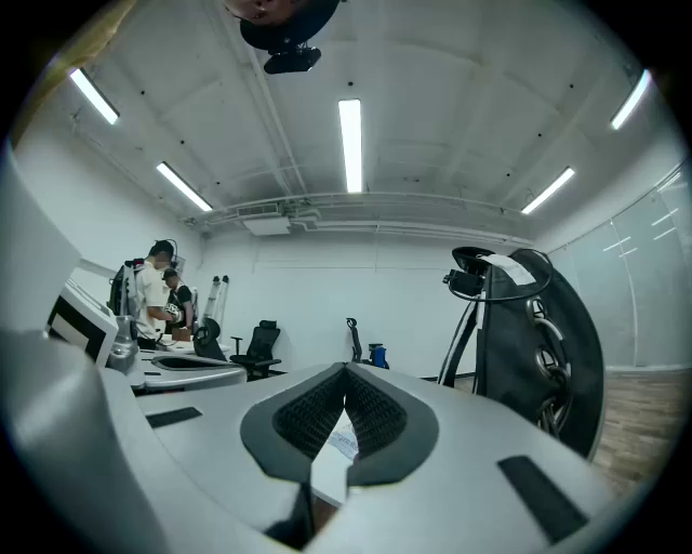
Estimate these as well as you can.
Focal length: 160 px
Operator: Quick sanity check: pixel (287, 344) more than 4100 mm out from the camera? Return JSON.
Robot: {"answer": false}
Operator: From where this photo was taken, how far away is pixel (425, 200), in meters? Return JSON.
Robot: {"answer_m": 2.73}
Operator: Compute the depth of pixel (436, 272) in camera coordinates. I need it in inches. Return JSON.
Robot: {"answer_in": 116}
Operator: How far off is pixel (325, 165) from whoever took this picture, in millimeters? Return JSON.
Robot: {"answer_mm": 2346}
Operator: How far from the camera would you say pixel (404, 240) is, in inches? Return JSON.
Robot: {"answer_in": 124}
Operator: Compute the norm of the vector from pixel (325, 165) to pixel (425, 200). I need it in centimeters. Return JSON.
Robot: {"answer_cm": 191}
